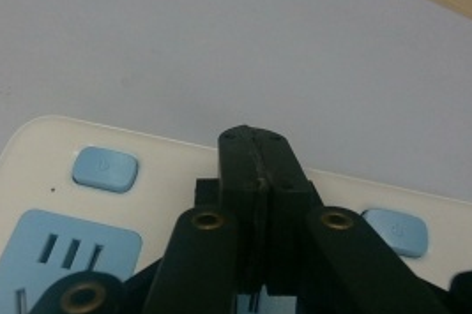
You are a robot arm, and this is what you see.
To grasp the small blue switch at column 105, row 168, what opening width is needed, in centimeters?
1.2

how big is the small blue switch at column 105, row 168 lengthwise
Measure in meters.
0.018

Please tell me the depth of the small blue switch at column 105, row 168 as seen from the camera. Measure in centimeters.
11.1

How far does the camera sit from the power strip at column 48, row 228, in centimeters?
10.3

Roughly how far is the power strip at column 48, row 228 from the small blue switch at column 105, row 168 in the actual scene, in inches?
0.9

